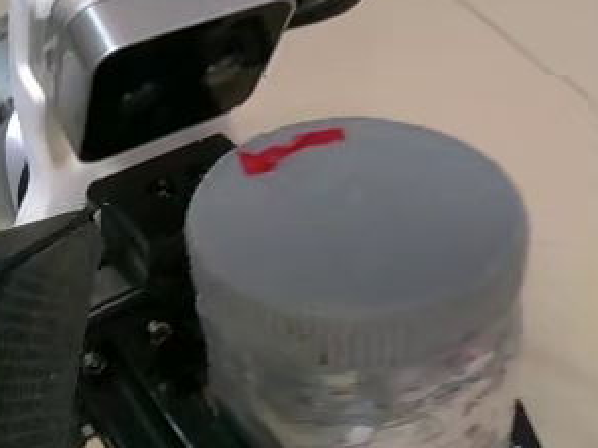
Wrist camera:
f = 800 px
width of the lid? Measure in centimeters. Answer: approximately 4.6 centimetres
